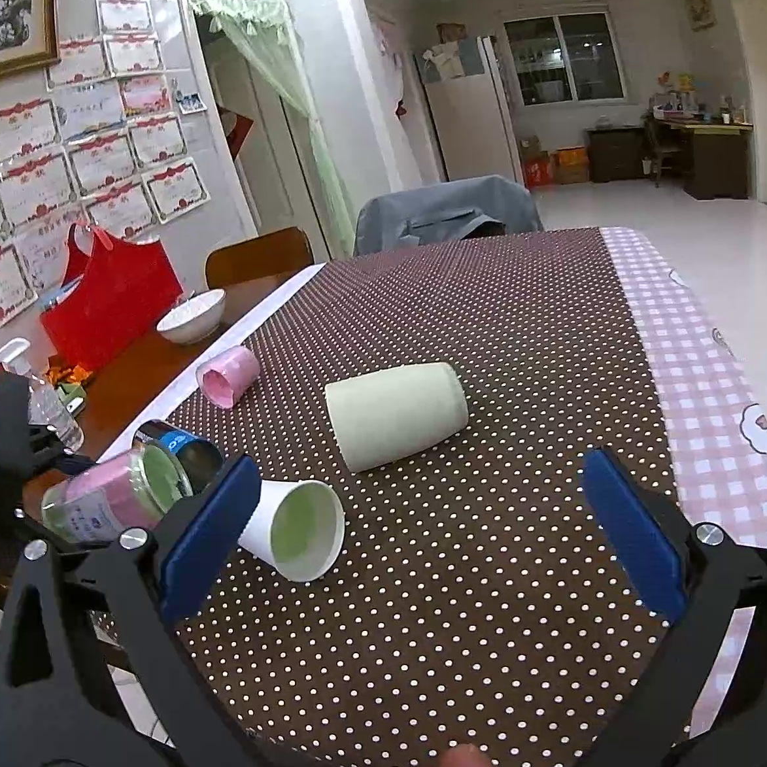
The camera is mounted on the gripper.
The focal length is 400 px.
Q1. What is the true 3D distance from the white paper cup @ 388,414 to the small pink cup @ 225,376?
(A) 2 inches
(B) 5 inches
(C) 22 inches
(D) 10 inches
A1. D

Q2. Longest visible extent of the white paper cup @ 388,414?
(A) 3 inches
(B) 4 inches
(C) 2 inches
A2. B

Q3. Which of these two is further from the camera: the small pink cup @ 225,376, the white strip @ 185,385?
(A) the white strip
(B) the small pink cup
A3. A

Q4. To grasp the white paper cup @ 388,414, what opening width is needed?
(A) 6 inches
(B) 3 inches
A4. B

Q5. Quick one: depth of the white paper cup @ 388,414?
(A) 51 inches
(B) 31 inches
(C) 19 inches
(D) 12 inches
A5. D

